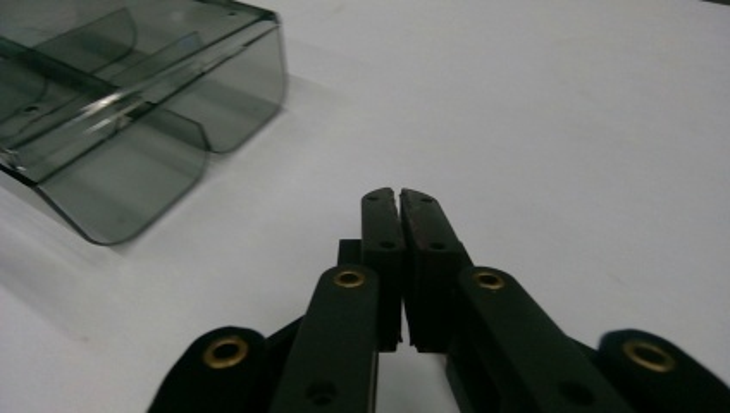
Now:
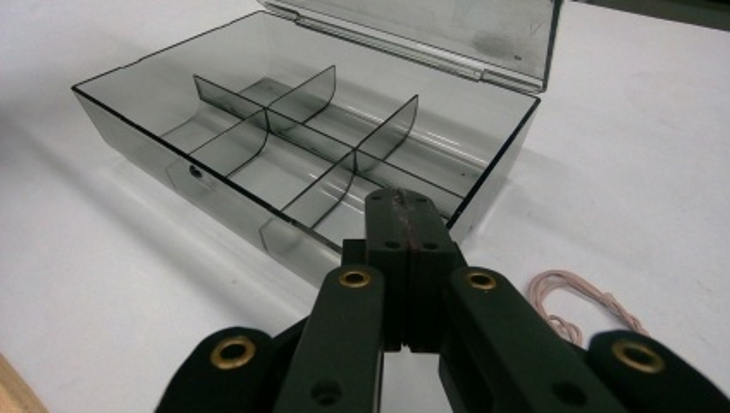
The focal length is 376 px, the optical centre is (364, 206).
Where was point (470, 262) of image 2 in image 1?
hidden
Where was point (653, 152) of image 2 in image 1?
[579, 131]
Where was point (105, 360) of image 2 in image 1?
out of view
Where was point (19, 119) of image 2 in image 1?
out of view
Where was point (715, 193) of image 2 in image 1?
[640, 174]
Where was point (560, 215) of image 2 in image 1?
[479, 216]
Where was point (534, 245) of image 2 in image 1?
hidden
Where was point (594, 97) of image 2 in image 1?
[520, 71]
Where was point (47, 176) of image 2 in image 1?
out of view
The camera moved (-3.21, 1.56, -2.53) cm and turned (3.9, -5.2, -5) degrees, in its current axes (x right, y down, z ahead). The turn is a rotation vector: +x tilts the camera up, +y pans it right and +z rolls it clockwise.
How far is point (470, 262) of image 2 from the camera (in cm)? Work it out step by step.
Match in image 1: hidden, so can't triangulate
Depth ≈ 16.1 cm
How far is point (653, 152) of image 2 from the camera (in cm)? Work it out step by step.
Match in image 1: (579, 131)
Lens distortion: small
With the camera's turn undone = (579, 131) rotated by (-3.9, 5.2, 5) degrees = (629, 175)
Shift in x = 629 - 653 = -24 px
Pixels from centre = 629 - 364 = 265 px
Depth = (focal length × move right - pixels from centre × move ahead) / shift = (376 × (-3.21) - 265 × (-2.53)) / (-24) = (-1206.96 - (-670.45)) / (-24) = -536.51 / (-24) = 22.4 cm
